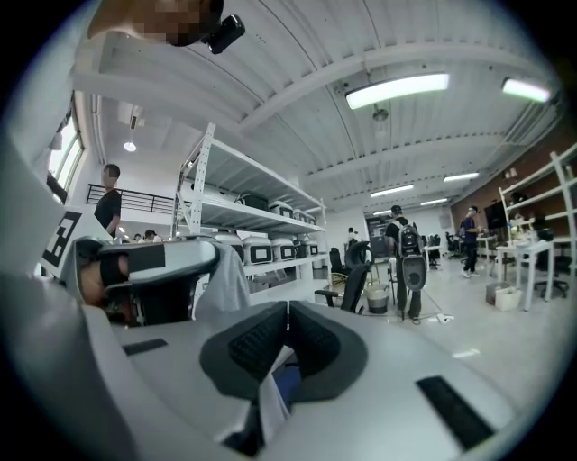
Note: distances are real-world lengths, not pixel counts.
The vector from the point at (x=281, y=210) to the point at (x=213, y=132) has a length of 3.2 ft.
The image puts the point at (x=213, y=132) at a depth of 2.4 ft.
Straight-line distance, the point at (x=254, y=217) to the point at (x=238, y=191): 2.1 ft.
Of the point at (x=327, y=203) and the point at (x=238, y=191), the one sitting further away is the point at (x=327, y=203).
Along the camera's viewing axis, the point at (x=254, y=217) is 3.6 ft out.
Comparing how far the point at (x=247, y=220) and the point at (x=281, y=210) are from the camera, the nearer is the point at (x=247, y=220).
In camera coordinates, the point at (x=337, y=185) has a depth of 12.0 ft.
